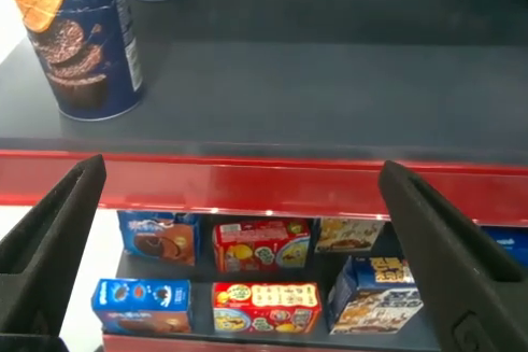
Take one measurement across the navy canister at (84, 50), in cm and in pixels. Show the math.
Real size ~ 6.1 cm
Endpoints: (39, 60), (136, 39)
Apparent size = sqrt((136 - 39)**2 + (60 - 39)**2) = 99 px
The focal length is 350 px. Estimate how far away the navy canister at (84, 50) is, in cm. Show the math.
Distance from the camera = focal length * real size / apparent size = 350 * 6.1 / 99 = 21.6 cm
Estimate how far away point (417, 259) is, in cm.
10.2
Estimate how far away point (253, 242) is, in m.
0.530
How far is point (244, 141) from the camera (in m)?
0.225
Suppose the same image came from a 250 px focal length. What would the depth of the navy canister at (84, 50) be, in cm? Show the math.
Distance from the camera = focal length * real size / apparent size = 250 * 6.1 / 99 = 15.4 cm
